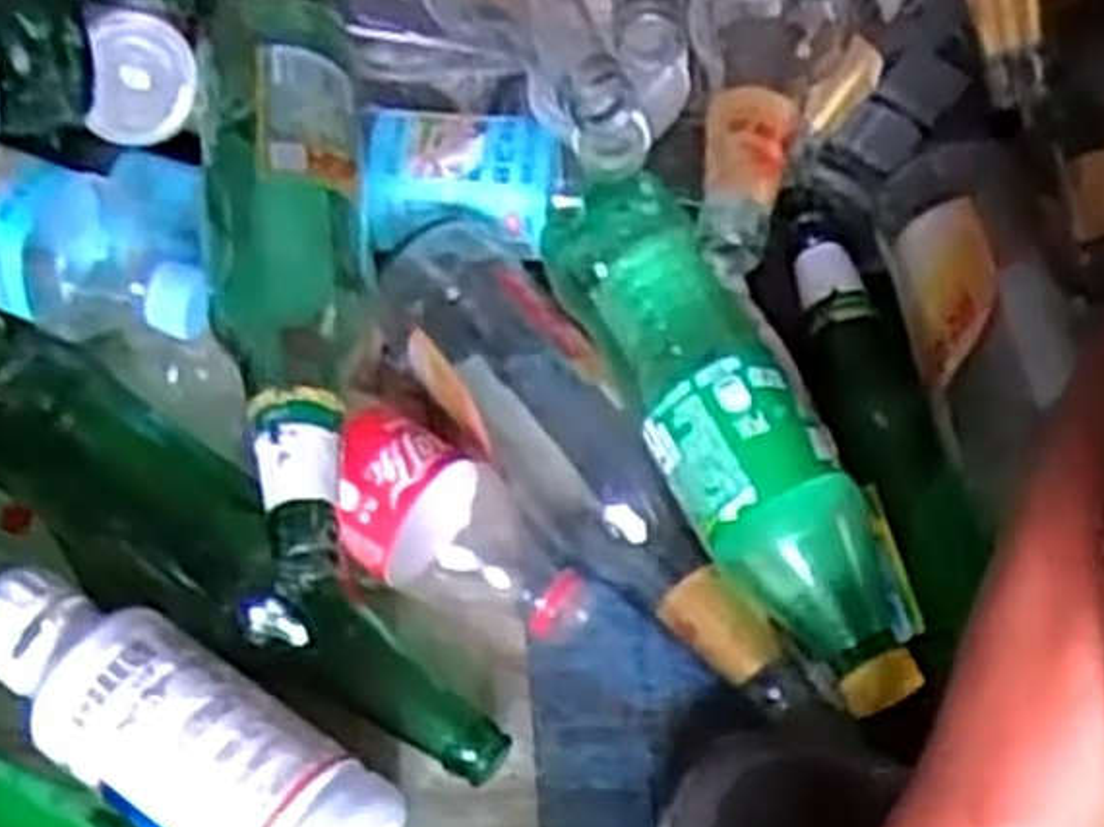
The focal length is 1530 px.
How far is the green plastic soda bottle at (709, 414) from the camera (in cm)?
61.1
